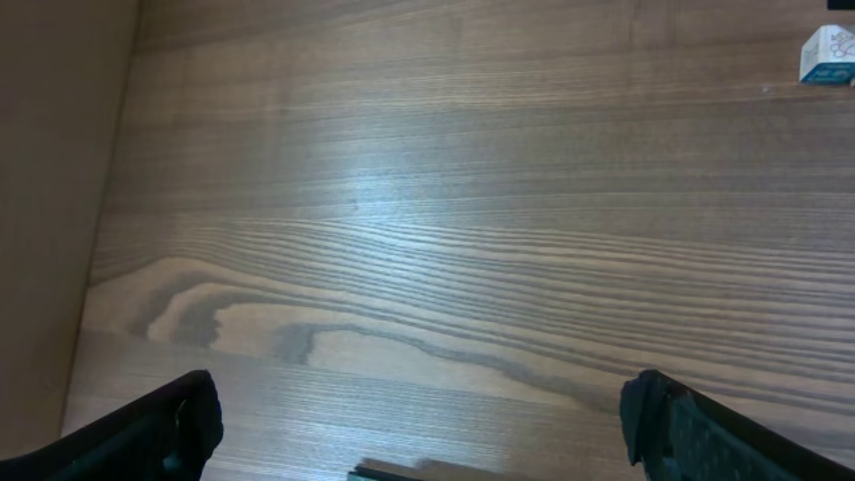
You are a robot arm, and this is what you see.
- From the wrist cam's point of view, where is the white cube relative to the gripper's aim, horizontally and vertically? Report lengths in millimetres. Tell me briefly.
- Just 301 mm to the right and 61 mm up.
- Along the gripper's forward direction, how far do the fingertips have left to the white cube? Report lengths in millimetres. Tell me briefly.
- Roughly 284 mm.
